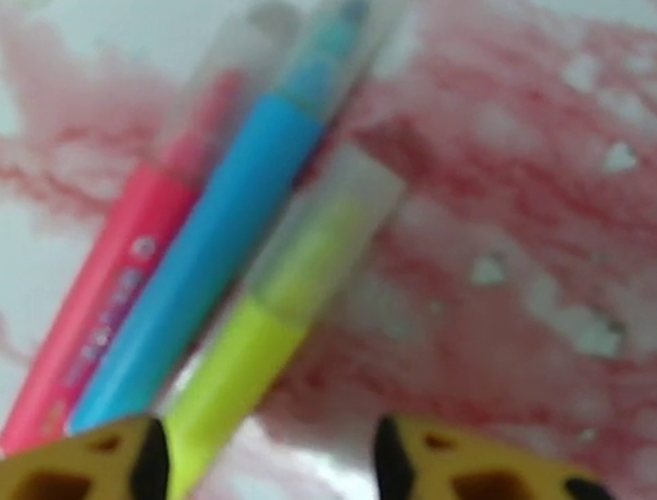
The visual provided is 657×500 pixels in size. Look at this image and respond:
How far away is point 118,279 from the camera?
0.118m

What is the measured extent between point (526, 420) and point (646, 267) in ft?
0.136

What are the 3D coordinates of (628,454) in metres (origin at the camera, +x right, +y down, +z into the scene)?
(0.070, 0.050, 0.111)

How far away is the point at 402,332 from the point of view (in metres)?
0.119

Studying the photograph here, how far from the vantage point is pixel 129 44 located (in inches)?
4.92

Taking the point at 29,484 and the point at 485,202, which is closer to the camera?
the point at 29,484

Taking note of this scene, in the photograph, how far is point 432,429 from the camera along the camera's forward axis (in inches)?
3.33

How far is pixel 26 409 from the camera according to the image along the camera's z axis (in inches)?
5.09

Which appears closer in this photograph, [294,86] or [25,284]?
[294,86]

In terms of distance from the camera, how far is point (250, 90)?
0.390 ft

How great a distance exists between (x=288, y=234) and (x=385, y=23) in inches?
1.90

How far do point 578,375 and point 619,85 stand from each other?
6.1 centimetres

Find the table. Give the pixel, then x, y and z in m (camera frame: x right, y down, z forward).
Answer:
(646, 45), at (0.070, -0.040, 0.102)

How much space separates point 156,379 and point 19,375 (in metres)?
0.053

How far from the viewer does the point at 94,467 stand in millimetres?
72

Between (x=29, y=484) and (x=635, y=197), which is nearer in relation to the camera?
(x=29, y=484)

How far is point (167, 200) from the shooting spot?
115mm

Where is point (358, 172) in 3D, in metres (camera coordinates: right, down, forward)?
(0.006, -0.016, 0.115)

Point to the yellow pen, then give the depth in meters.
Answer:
(260, 342), 0.111 meters
